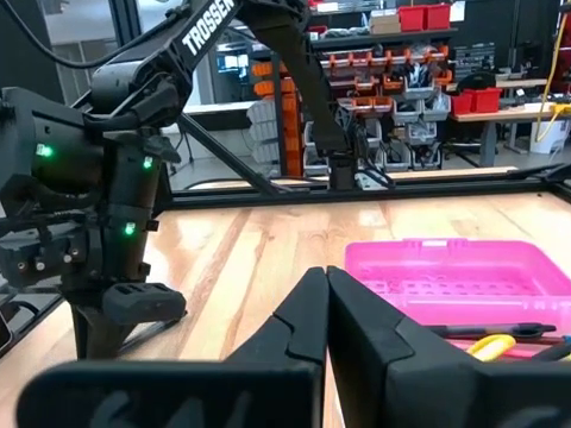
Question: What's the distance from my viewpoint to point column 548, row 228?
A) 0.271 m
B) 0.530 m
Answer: B) 0.530 m

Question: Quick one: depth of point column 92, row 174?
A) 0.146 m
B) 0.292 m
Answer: B) 0.292 m

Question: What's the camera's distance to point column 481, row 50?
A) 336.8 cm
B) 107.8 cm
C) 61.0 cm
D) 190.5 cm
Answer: A) 336.8 cm

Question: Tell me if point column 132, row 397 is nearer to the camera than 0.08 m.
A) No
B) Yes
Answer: B) Yes

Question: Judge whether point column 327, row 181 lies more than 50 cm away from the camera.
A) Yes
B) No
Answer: A) Yes

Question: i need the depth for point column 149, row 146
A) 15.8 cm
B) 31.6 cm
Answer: B) 31.6 cm

